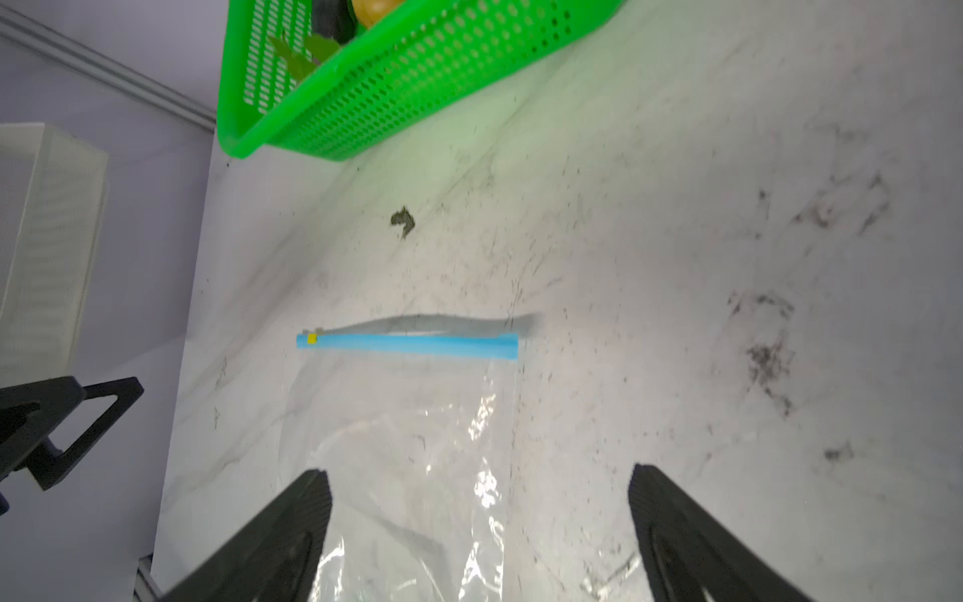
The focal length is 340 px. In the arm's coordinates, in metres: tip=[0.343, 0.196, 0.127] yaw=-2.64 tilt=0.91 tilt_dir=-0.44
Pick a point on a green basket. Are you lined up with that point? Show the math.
Green basket: at (443, 46)
Spot straight below the gripper: (594, 430)
Gap right in the image ≈ -0.048 m
Gap up in the image ≈ 0.203 m
Image right, in the arm's axes = (cos(yaw), sin(yaw)) = (cos(-2.64), sin(-2.64)) = (-0.877, -0.481)
Image up, in the arm's axes = (-sin(yaw), cos(yaw)) = (0.481, -0.877)
Move = gap right · image right + gap up · image up = -0.048 · (-0.877, -0.481) + 0.203 · (0.481, -0.877) = (0.140, -0.155) m
Target = tip + move = (0.343, 0.196) + (0.140, -0.155) = (0.483, 0.041) m
Distance to move = √(0.140² + (-0.155)²) = 0.209 m
Lined up (within 0.02 m)? 0.209 ≥ 0.02, so no
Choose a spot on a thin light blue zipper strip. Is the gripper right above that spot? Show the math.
Thin light blue zipper strip: at (499, 347)
Spot straight below the gripper: (594, 430)
Gap right in the image ≈ -0.045 m
Gap up in the image ≈ 0.042 m
Image right, in the arm's axes = (cos(yaw), sin(yaw)) = (cos(-2.64), sin(-2.64)) = (-0.877, -0.481)
Image up, in the arm's axes = (-sin(yaw), cos(yaw)) = (0.481, -0.877)
Move = gap right · image right + gap up · image up = -0.045 · (-0.877, -0.481) + 0.042 · (0.481, -0.877) = (0.060, -0.015) m
Target = tip + move = (0.343, 0.196) + (0.060, -0.015) = (0.403, 0.181) m
Distance to move = √(0.060² + (-0.015)²) = 0.062 m
Lined up (within 0.02 m)? 0.062 ≥ 0.02, so no
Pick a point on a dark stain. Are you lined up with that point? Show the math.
Dark stain: at (403, 218)
Spot straight below the gripper: (594, 430)
Gap right in the image ≈ -0.147 m
Gap up in the image ≈ 0.150 m
Image right, in the arm's axes = (cos(yaw), sin(yaw)) = (cos(-2.64), sin(-2.64)) = (-0.877, -0.481)
Image up, in the arm's axes = (-sin(yaw), cos(yaw)) = (0.481, -0.877)
Move = gap right · image right + gap up · image up = -0.147 · (-0.877, -0.481) + 0.150 · (0.481, -0.877) = (0.201, -0.061) m
Target = tip + move = (0.343, 0.196) + (0.201, -0.061) = (0.544, 0.135) m
Distance to move = √(0.201² + (-0.061)²) = 0.210 m
Lined up (within 0.02 m)? 0.210 ≥ 0.02, so no
